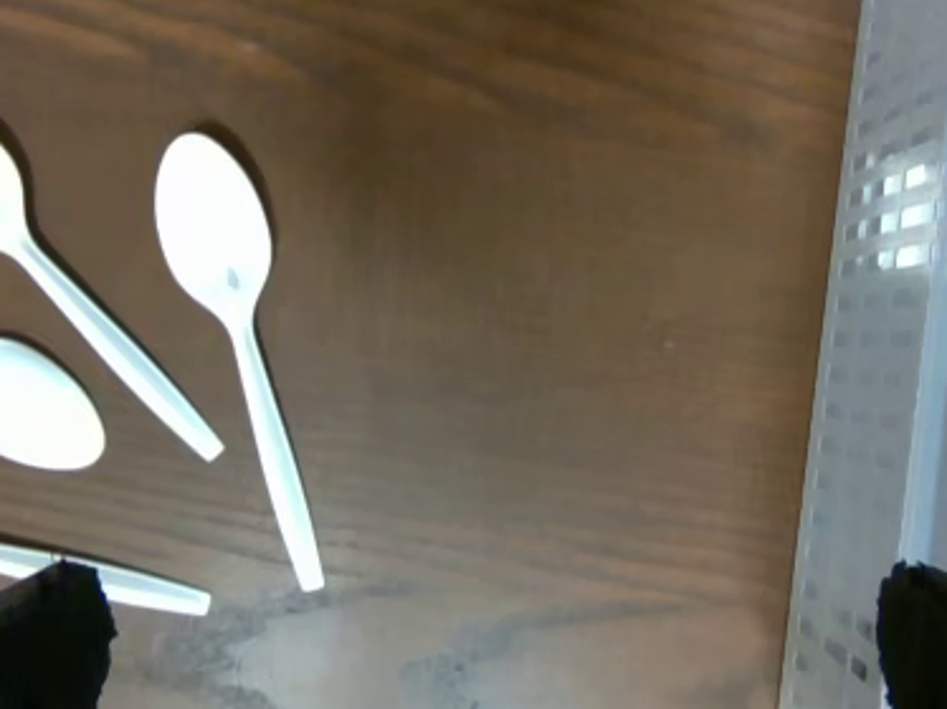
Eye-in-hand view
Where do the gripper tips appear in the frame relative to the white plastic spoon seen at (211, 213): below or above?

The gripper tips appear below the white plastic spoon seen at (211, 213) in the frame.

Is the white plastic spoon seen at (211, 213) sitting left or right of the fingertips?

Left.

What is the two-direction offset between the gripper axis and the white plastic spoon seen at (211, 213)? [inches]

Move the gripper 3.9in left and 1.0in down.

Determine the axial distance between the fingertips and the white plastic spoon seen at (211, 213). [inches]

Something like 8.3in.

